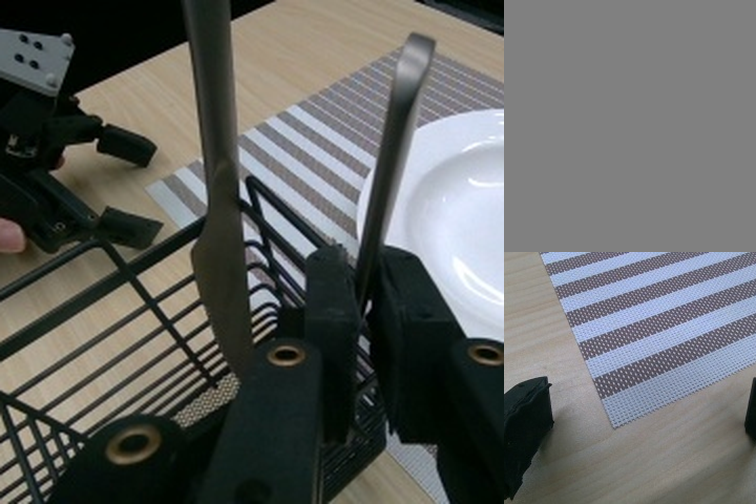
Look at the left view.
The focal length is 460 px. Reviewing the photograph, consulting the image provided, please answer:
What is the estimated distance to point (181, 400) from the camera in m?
0.258

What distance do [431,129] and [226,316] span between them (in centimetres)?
21.3

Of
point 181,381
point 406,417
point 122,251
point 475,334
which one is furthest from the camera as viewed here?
point 122,251

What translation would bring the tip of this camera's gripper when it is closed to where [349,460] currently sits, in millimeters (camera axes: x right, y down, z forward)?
(16, 82, 79)

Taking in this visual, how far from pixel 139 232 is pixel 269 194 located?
0.189m

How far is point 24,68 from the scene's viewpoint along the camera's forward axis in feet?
0.827

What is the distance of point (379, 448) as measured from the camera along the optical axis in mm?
196

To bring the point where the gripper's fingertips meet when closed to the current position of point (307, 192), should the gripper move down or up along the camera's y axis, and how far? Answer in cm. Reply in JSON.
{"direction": "up", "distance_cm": 5.1}

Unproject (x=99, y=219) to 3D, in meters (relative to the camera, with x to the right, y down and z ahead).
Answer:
(-0.092, -0.020, 0.299)

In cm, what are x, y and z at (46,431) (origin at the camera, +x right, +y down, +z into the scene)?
(-10.7, 9.6, 26.1)

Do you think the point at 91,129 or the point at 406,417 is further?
the point at 91,129

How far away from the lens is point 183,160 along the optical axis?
0.384 meters

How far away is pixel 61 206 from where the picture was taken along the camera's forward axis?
0.288 m

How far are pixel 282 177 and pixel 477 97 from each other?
0.188 meters

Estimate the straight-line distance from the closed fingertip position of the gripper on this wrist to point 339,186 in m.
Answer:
0.235

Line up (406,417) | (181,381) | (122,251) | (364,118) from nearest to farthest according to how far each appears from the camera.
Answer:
(406,417) < (181,381) < (122,251) < (364,118)

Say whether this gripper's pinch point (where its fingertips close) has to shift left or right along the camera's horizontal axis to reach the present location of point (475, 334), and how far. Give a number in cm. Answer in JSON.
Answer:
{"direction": "right", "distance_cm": 8.7}

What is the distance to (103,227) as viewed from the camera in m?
0.300

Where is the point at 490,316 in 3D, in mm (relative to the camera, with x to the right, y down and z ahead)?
(134, 36, 241)

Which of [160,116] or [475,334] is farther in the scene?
[160,116]

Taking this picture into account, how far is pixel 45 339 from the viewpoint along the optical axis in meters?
0.299

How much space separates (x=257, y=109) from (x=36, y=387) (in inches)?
10.73

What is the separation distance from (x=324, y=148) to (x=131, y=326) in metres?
0.197

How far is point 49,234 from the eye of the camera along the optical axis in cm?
28.0

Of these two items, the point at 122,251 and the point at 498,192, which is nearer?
the point at 498,192

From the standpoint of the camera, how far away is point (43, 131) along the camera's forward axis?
12.50 inches

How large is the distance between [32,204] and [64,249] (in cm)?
5.9
